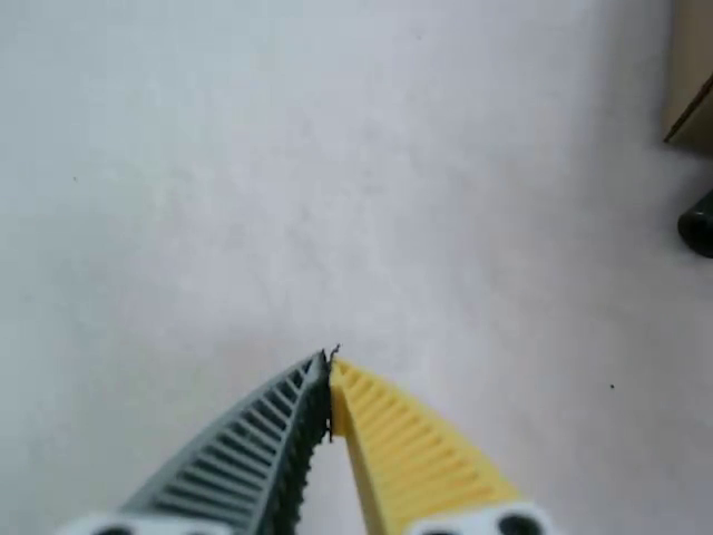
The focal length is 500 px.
> Now find how far the point at 456,425 is from the point at 580,438. Answer in cm.
3.9
> Distance of the point at 456,425 from the lens? Answer in cm.
16.9
> What is the distance between the camera and the point at 256,47? Answer in cm.
24.4
> Find the depth of the point at 455,83. Answer in cm.
22.0
> Estimate the real-world distance between the point at 256,47 and the point at 194,476. Answer in cm.
21.3
> From the camera's point of view, is the point at 580,438 more than 40 cm away? True or false?
false
